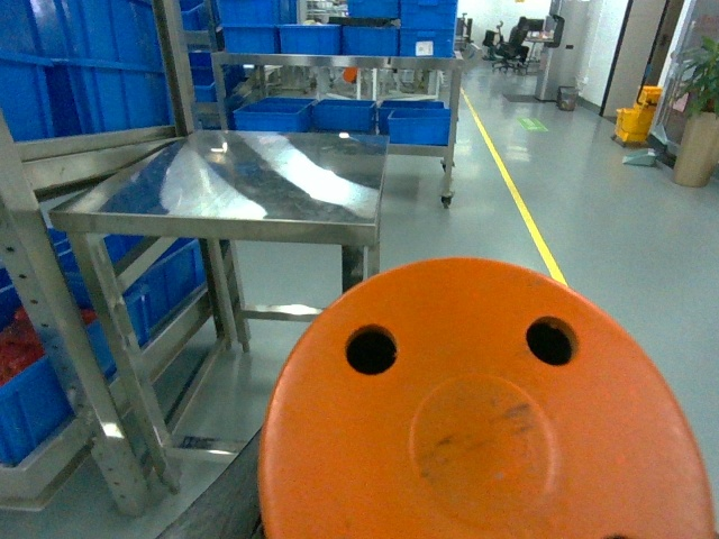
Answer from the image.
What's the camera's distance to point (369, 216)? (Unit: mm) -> about 742 millimeters
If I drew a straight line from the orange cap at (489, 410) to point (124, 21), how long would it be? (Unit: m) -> about 1.295 meters
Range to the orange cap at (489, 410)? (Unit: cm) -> about 7.1 centimeters
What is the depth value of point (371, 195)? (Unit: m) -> about 0.824 meters
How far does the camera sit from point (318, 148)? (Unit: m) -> about 1.112 meters
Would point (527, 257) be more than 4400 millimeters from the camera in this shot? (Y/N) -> N
